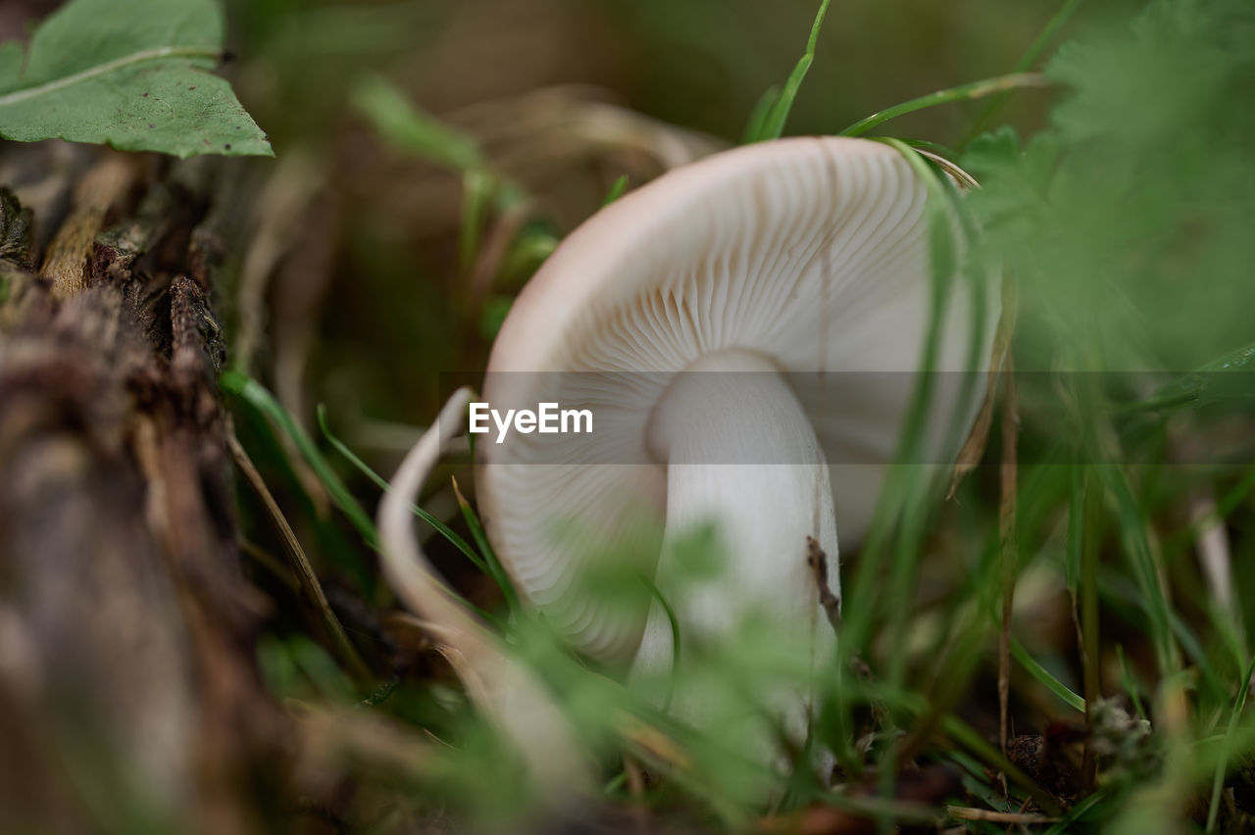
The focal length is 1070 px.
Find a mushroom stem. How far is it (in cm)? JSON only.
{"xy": [757, 541], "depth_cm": 11.2}
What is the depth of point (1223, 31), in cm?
9.9
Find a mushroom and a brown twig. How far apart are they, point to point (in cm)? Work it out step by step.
Mushroom: at (718, 399), depth ≈ 12.0 cm
Brown twig: at (300, 561), depth ≈ 10.9 cm
Difference in the image plane ≈ 4.7 cm
Depth difference = 12.0 − 10.9 = 1.1 cm
Straight-line distance = √(difference in the image plane² + depth difference²) = √(4.7² + 1.1²) = 4.8 cm
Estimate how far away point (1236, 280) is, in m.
0.10
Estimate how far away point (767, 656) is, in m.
0.08
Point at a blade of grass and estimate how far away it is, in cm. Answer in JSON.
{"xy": [317, 462], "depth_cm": 10.7}
